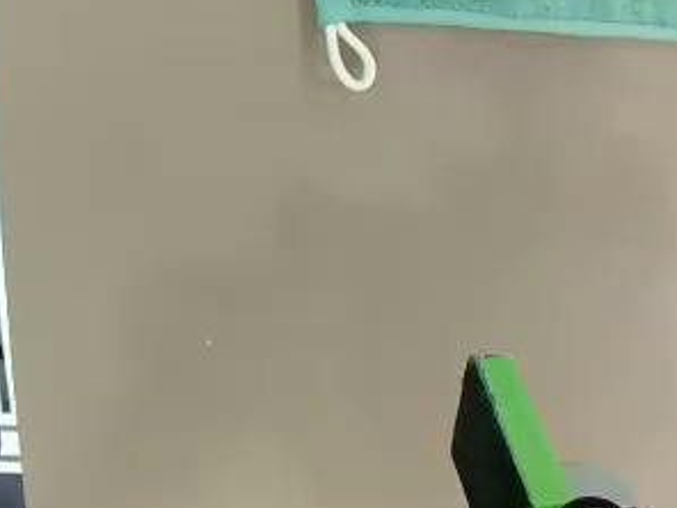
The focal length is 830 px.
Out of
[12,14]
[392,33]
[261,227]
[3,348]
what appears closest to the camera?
[12,14]

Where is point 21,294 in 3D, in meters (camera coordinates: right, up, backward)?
(-0.156, -0.022, -0.392)

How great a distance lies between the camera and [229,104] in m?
0.370

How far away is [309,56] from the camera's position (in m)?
0.368

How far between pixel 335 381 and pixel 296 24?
192 mm

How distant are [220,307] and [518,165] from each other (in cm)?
16.6

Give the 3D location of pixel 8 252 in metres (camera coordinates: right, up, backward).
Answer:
(-0.160, -0.002, -0.381)

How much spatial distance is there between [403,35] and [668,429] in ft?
1.062

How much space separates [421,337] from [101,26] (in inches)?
9.07

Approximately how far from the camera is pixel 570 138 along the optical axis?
16.19 inches

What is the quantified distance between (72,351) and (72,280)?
0.042m

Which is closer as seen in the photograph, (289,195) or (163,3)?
(163,3)

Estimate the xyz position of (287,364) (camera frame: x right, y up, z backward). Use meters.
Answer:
(-0.026, -0.059, -0.437)

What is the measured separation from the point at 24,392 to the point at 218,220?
0.144 m

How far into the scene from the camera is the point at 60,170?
0.369 meters

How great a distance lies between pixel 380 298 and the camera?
42.9 centimetres

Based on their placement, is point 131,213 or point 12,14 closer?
point 12,14

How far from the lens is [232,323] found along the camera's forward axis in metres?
0.420

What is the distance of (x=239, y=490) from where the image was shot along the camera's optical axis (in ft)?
1.542

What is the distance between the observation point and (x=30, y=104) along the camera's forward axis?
0.352 m

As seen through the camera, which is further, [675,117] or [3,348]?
[3,348]

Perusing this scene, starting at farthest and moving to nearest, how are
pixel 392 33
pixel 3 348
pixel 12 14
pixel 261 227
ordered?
pixel 3 348 → pixel 261 227 → pixel 392 33 → pixel 12 14

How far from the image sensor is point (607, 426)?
1.652 ft
